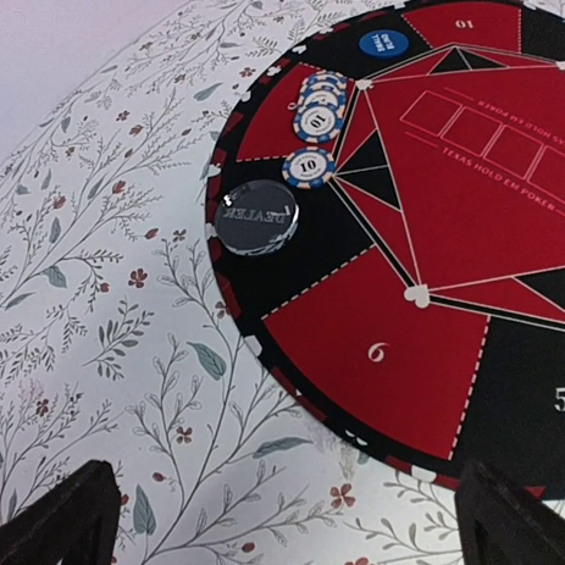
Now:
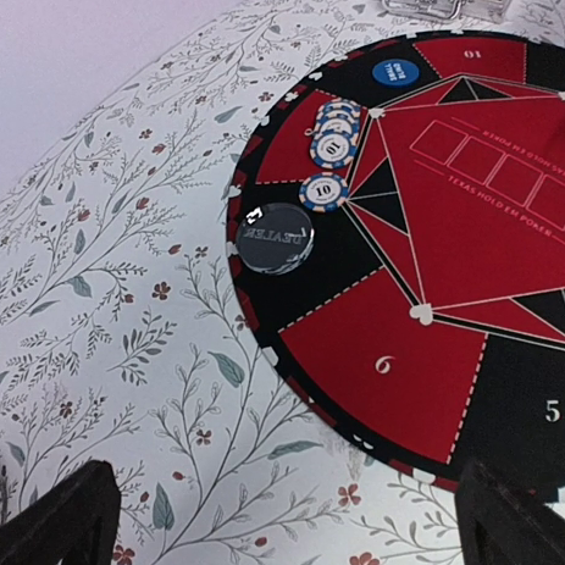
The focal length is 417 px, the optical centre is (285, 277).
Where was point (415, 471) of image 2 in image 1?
[414, 469]
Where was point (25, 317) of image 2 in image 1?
[0, 312]
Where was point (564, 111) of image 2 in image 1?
[562, 81]
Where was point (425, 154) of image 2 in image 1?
[416, 125]
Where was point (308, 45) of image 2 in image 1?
[291, 19]
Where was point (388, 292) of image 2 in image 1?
[380, 273]
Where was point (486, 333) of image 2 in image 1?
[488, 316]
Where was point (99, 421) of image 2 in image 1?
[76, 419]
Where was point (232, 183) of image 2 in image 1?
[211, 162]
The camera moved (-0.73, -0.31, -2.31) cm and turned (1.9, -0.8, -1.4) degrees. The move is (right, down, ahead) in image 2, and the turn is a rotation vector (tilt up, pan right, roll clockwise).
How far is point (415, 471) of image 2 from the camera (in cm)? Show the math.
Same point in image 1: (414, 469)
Lens distortion: too large to triangulate
Depth by eye ≈ 22.1 cm
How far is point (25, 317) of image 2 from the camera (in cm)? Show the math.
Same point in image 1: (0, 312)
Lens distortion: too large to triangulate
Depth by eye ≈ 35.2 cm
